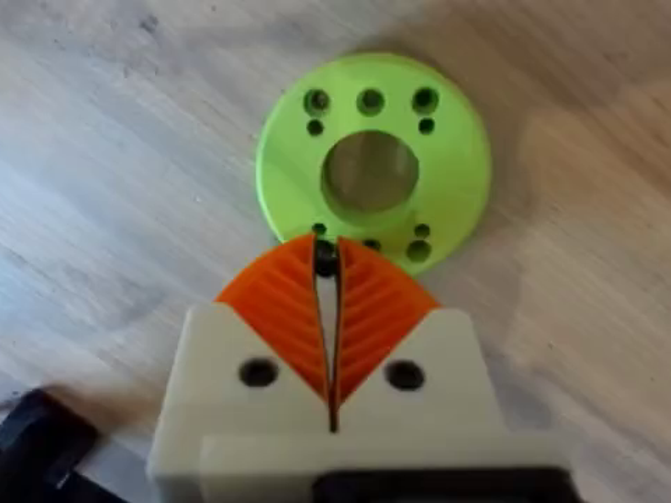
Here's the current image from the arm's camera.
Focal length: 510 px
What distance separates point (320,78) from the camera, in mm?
192 mm.
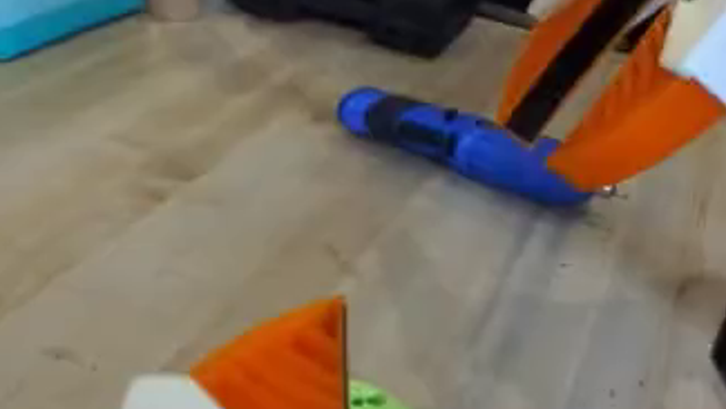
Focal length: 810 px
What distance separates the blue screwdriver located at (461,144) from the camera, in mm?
620 mm.
